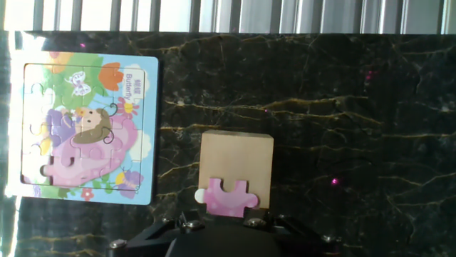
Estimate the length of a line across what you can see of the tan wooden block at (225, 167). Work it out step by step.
Actual size ≈ 5.8 cm
Edges: (200, 165), (271, 171)
Size in pixels = √((271 − 200)² + (171 − 165)²) = 71 px
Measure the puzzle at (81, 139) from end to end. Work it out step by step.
Actual size ≈ 14.6 cm
Edges: (78, 199), (86, 53)
Size in pixels = √((86 − 78)² + (199 − 53)²) = 146 px
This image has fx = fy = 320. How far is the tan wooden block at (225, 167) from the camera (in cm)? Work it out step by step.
Depth = focal length × actual size ÷ size in pixels = 320 × 5.8 ÷ 71 = 26.1 cm
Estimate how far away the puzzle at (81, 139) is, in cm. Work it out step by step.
Depth = focal length × actual size ÷ size in pixels = 320 × 14.6 ÷ 146 = 32.0 cm
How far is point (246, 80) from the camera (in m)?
0.321
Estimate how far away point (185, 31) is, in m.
0.323
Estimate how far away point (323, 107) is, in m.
0.318
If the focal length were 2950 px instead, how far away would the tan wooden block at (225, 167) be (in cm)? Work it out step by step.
Depth = focal length × actual size ÷ size in pixels = 2950 × 5.8 ÷ 71 = 241.0 cm
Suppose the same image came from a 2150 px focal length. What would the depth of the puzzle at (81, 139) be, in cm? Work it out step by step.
Depth = focal length × actual size ÷ size in pixels = 2150 × 14.6 ÷ 146 = 215.0 cm
